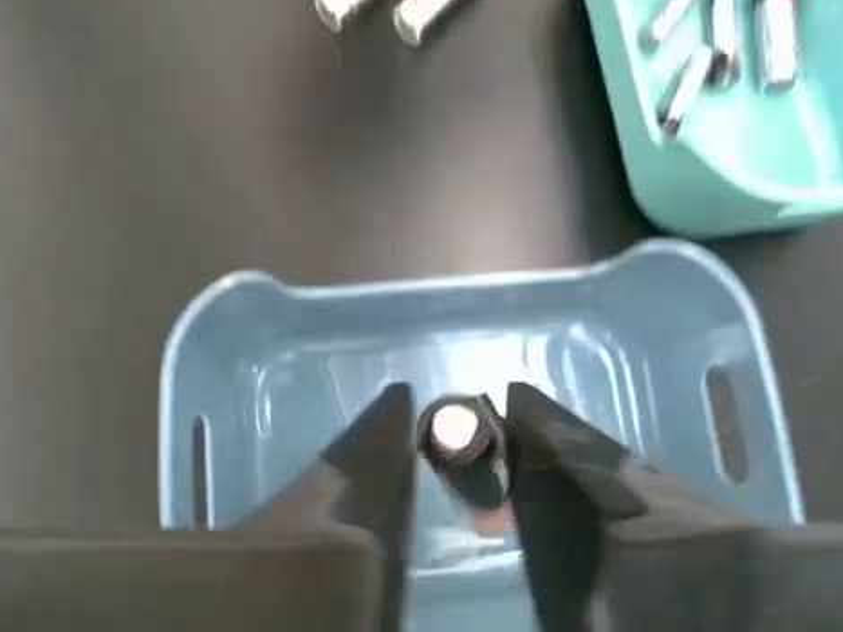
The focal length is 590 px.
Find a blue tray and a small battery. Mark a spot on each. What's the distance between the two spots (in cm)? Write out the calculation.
Blue tray: pixel (611, 333), depth ≈ 20.3 cm
Small battery: pixel (775, 26), depth ≈ 23.0 cm
Gap across the image ≈ 14.3 cm
Depth gap = 23.0 − 20.3 = 2.7 cm
Total distance = √(gap across the image² + depth gap²) = √(14.3² + 2.7²) = 14.6 cm
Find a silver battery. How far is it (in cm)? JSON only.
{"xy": [414, 9], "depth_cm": 23.4}
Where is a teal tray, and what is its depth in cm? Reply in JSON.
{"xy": [795, 156], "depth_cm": 22.4}
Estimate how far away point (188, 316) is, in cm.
16.1
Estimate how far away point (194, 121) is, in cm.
23.0
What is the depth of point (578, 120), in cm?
23.4
